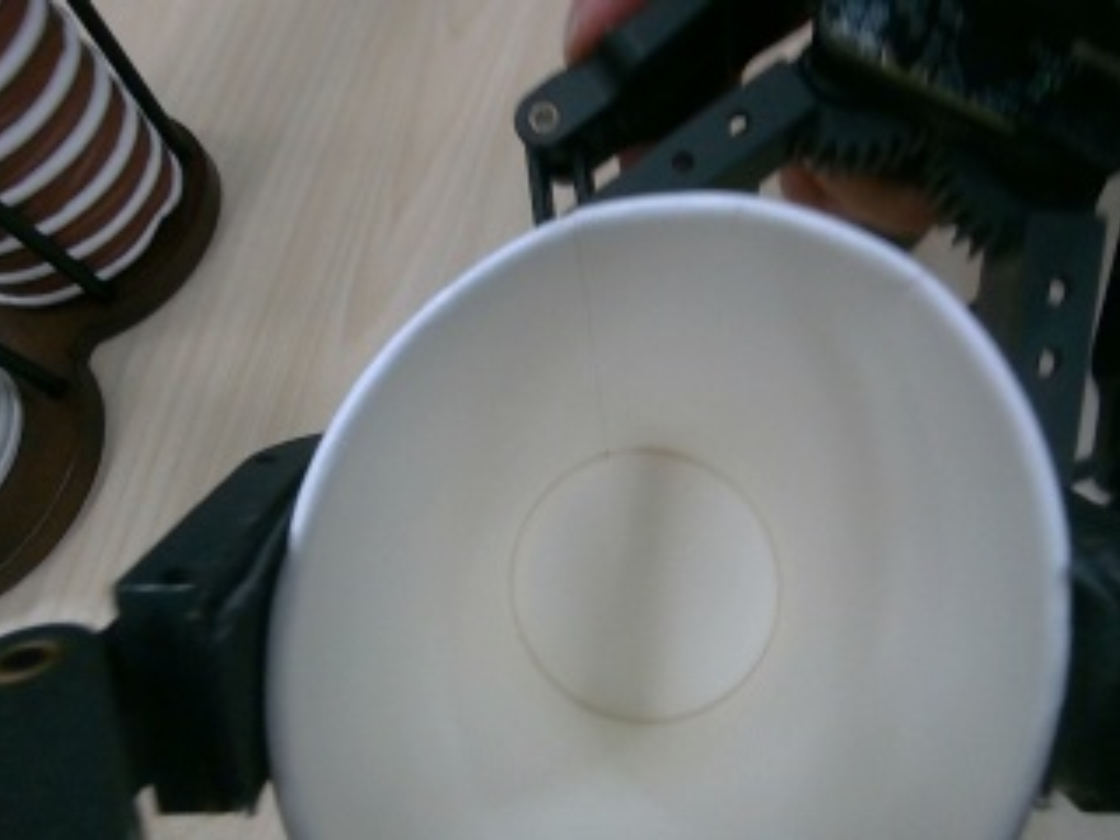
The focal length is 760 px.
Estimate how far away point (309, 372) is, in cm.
25.8
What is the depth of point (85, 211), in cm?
24.7
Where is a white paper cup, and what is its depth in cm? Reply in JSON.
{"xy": [670, 614], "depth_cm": 11.5}
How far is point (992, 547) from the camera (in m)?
0.070
